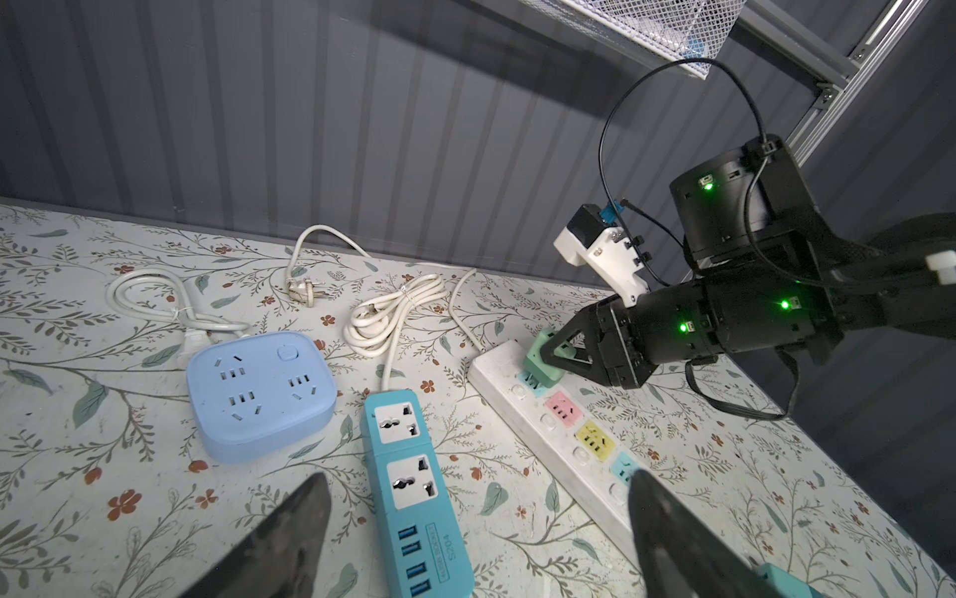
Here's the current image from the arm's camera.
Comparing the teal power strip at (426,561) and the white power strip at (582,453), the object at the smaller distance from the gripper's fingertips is the teal power strip.
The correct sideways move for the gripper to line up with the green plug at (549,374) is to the right.
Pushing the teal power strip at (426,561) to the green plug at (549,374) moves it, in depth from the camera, farther
